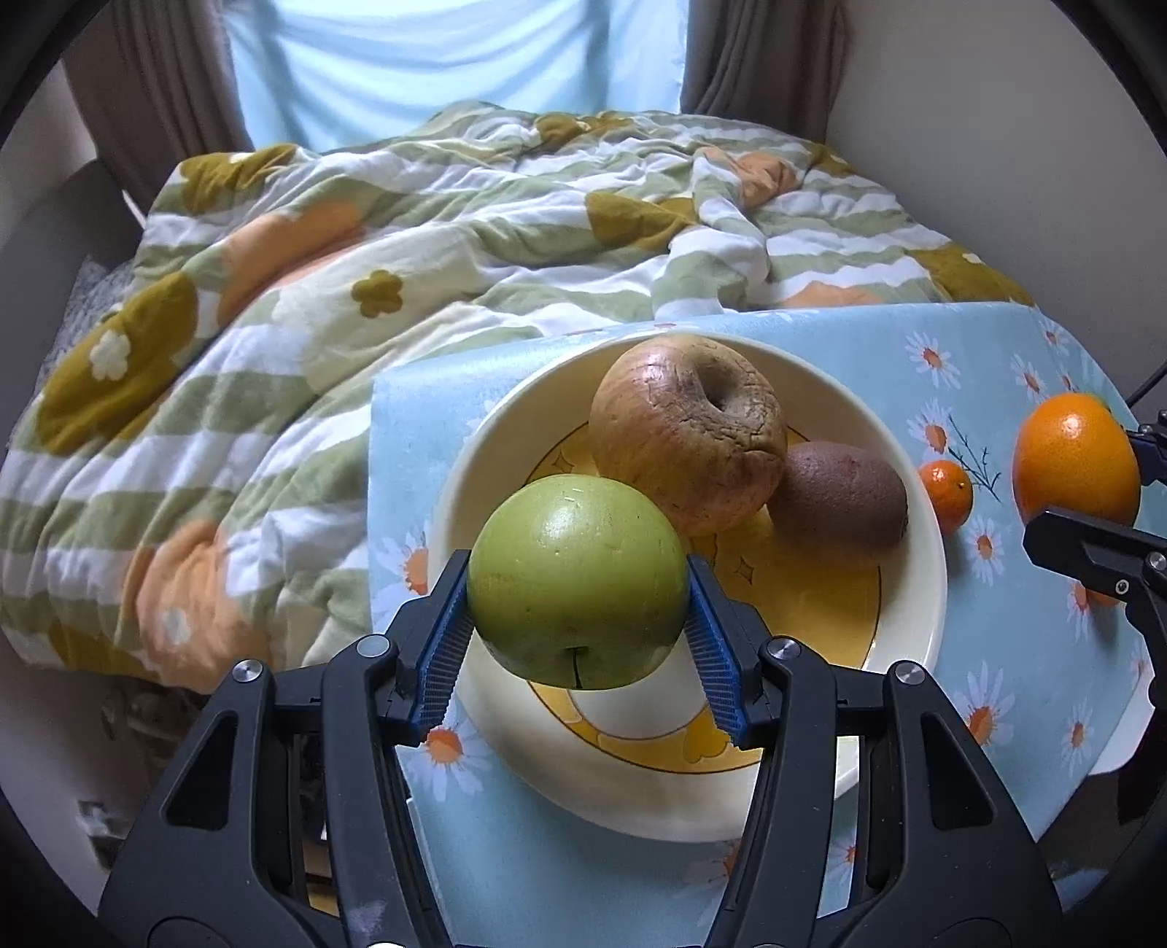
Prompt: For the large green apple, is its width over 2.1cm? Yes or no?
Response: Yes

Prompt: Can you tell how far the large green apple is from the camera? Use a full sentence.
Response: The large green apple appears at a camera distance of 8.8cm.

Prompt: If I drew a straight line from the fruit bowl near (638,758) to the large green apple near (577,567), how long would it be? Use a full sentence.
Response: The estimated distance from the large green apple near (577,567) to the fruit bowl near (638,758) is 9.6cm.

